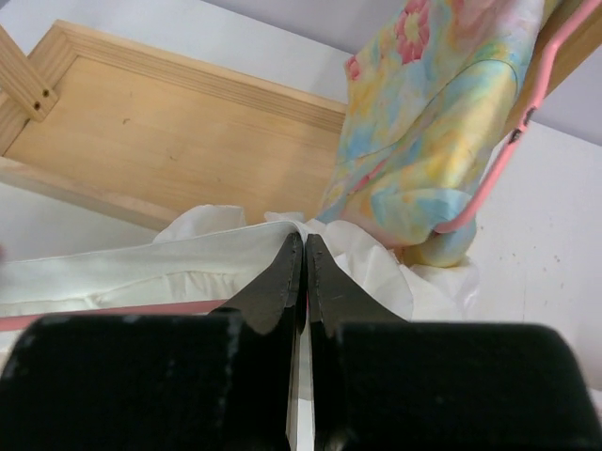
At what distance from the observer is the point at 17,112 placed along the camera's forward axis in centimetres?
46.9

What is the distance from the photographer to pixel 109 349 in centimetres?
3.6

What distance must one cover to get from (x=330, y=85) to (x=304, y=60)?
2.28 inches

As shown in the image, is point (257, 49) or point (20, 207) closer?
point (20, 207)

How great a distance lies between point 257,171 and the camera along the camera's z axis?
0.53 meters

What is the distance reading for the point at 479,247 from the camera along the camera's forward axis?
0.52m

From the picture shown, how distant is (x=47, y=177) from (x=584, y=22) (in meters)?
0.54

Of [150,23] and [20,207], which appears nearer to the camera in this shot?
[20,207]

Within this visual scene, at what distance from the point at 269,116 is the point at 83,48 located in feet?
0.94

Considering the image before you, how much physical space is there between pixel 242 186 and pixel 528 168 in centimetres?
45.5

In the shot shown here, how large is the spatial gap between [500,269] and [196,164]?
17.60 inches

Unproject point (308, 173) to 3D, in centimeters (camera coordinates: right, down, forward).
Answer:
(0.2, -7.3, 54.0)

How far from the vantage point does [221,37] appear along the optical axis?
2.062 feet

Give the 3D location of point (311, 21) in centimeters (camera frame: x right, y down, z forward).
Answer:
(0.7, -30.0, 55.1)

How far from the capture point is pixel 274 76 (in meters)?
0.62

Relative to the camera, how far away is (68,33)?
1.725 feet

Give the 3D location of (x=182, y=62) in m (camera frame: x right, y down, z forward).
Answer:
(-0.179, -0.231, 0.532)

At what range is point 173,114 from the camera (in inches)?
22.05

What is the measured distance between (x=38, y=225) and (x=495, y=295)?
587mm

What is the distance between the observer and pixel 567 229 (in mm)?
551
